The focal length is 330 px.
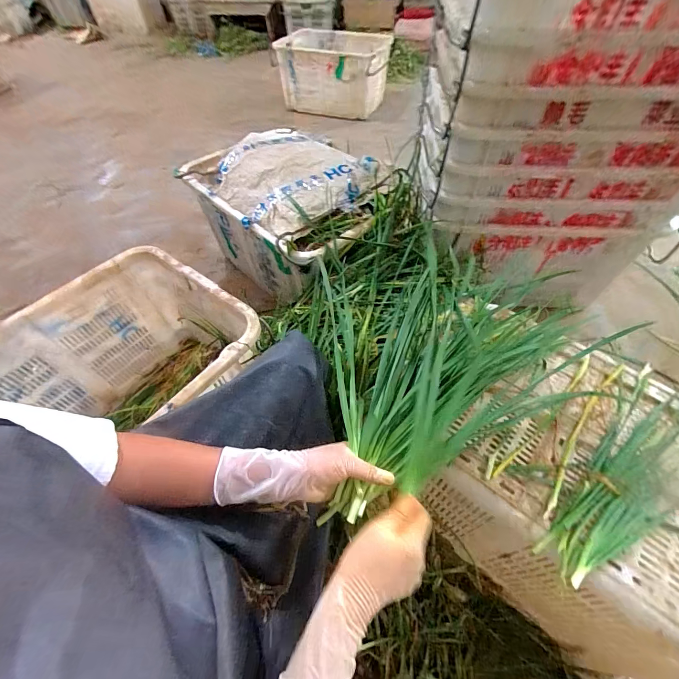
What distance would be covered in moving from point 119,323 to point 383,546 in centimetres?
85.5

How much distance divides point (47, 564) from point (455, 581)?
69.7cm

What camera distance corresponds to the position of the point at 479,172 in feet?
2.52

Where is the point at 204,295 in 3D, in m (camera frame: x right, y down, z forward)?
(-0.321, -0.105, 0.794)

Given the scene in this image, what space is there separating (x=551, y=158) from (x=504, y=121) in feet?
0.49

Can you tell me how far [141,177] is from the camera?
4.840ft

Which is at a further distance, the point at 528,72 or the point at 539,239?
the point at 539,239

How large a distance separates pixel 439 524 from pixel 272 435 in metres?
0.42

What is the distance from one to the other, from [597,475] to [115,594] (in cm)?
60.7

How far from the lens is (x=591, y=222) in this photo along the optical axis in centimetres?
83.9

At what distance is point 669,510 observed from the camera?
47.5 cm

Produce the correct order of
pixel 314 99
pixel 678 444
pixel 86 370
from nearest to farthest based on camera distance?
1. pixel 678 444
2. pixel 86 370
3. pixel 314 99

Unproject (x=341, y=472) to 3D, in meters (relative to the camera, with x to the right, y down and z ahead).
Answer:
(0.003, 0.159, 0.397)

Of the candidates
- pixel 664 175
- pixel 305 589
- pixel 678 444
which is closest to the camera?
pixel 305 589

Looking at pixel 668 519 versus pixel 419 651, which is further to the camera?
pixel 419 651

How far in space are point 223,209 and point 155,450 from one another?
0.73 meters

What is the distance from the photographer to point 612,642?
0.50 m

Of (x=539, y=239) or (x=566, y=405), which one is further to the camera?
(x=539, y=239)

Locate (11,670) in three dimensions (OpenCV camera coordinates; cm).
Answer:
(-16.8, 17.0, 17.1)

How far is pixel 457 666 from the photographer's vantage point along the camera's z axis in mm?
603

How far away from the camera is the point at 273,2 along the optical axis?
1.95m

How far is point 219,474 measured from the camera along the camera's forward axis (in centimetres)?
39.4

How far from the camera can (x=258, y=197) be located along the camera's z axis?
91.5 cm
